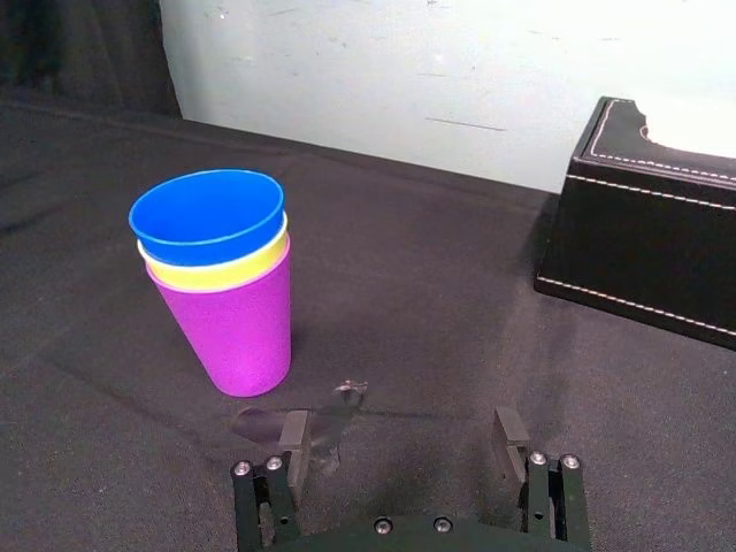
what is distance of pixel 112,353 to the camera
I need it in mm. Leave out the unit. 264
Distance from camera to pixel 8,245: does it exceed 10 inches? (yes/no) yes
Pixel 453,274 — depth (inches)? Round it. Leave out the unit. 13
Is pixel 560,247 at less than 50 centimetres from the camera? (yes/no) yes
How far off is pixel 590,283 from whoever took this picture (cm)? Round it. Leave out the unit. 28
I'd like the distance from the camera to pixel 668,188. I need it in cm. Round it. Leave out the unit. 23
